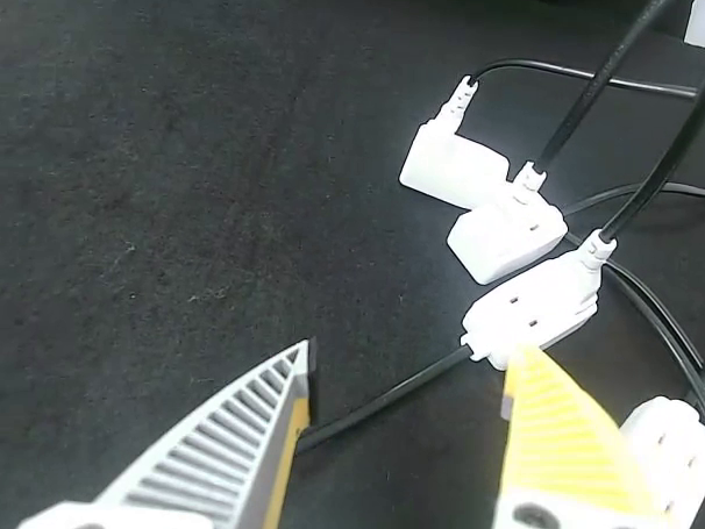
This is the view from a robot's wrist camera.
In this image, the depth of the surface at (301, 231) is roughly 23.8cm.
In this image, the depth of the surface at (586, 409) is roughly 9.9cm.
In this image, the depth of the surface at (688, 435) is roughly 19.6cm.
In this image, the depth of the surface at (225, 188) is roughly 24.3cm.
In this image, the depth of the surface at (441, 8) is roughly 35.0cm.
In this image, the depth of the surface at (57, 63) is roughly 26.7cm.
